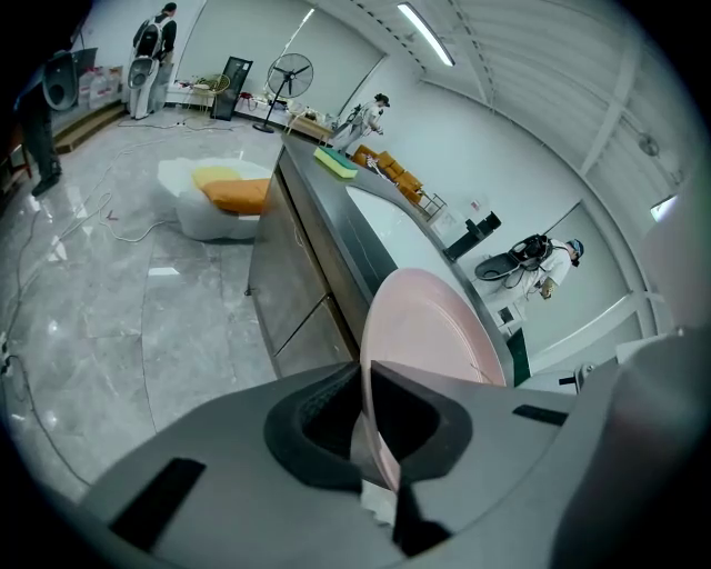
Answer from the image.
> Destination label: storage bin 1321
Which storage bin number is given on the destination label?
The destination label gives storage bin 1321.
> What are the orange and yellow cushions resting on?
A white, rounded seat.
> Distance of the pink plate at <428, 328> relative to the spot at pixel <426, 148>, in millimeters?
3822 millimetres
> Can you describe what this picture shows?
A gripper holds a pink plate beside a dark-topped counter in a bright room, where several people wearing backpack-like gear are standing in the background.
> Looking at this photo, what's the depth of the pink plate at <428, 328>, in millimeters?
164 millimetres
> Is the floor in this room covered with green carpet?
No, the floor is shiny grey tile.
